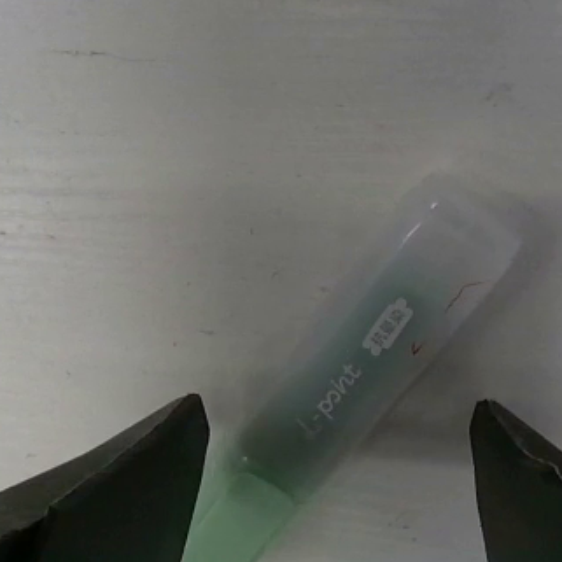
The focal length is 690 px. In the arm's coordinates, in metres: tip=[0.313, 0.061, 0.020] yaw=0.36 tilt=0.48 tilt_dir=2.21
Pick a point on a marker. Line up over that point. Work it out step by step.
Marker: at (358, 358)
Going straight down, the gripper lands at: (337, 417)
Offset right in the picture ≈ 0.005 m
Offset up in the picture ≈ 0.017 m
Picture right, in the arm's axes = (cos(yaw), sin(yaw)) = (cos(0.36), sin(0.36)) = (0.936, 0.352)
Picture up, in the arm's axes = (-sin(yaw), cos(yaw)) = (-0.352, 0.936)
Move = offset right · picture right + offset up · picture up = 0.005 · (0.936, 0.352) + 0.017 · (-0.352, 0.936) = (-0.001, 0.018) m
New position = tip + move = (0.313, 0.061) + (-0.001, 0.018) = (0.312, 0.079) m
Distance to move = √((-0.001)² + 0.018²) = 0.018 m
Lined up already (within 0.02 m)? 0.018 < 0.02, so yes
